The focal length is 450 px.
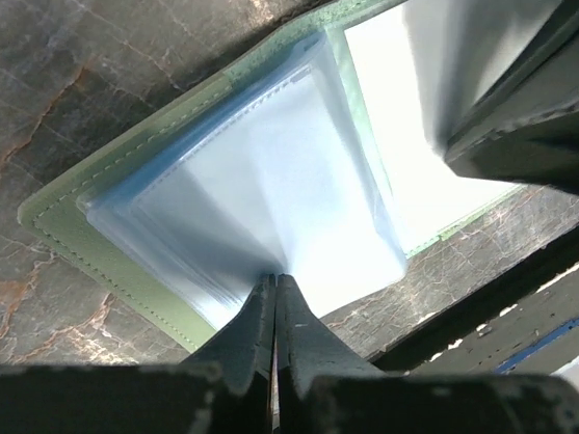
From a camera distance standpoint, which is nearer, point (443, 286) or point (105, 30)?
point (105, 30)

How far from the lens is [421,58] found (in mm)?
128

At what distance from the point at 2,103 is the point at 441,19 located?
110 millimetres

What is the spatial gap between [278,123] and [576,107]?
0.065m

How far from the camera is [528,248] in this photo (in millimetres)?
213

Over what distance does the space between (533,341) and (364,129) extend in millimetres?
216

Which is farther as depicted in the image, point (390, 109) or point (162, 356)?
point (162, 356)

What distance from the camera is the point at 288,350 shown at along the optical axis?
0.085 meters

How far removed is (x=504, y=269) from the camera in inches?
8.49

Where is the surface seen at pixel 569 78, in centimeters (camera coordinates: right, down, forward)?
(5.3, -2.6, 8.6)

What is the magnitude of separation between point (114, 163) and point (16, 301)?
5.2 centimetres

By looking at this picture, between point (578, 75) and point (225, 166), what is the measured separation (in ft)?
0.257

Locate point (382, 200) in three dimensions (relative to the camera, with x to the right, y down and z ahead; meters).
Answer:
(0.031, -0.005, 0.151)

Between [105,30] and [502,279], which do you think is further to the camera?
[502,279]

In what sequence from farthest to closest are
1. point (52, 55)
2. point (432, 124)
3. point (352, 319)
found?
point (352, 319), point (432, 124), point (52, 55)

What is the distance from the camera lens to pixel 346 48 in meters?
0.118

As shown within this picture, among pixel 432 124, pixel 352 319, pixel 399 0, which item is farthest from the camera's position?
pixel 352 319

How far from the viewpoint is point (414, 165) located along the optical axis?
150 mm

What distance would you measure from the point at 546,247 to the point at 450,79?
0.138 metres

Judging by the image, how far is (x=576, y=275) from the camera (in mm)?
247

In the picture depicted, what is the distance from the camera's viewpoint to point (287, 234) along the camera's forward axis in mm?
138

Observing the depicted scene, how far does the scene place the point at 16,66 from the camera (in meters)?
0.094

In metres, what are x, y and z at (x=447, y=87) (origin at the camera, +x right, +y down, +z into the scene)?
(0.047, -0.039, 0.136)
